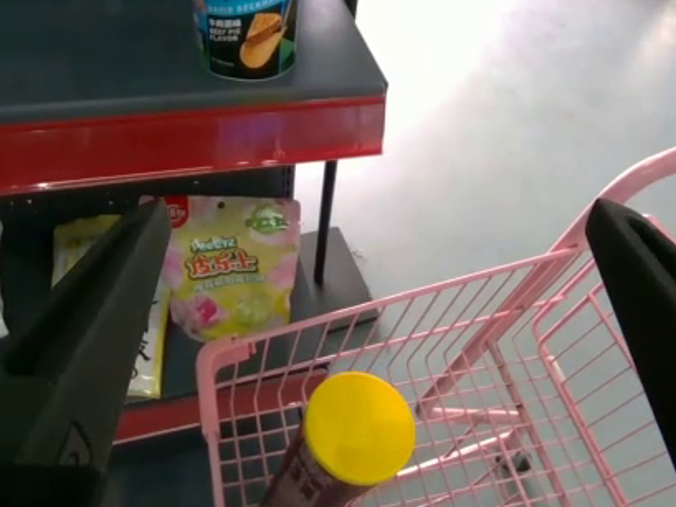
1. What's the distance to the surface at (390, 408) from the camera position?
Around 34.2 centimeters
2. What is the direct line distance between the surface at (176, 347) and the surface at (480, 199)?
Around 121.2 centimeters
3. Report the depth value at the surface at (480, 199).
Around 166.0 centimeters
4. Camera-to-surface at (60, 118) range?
Around 29.7 centimeters
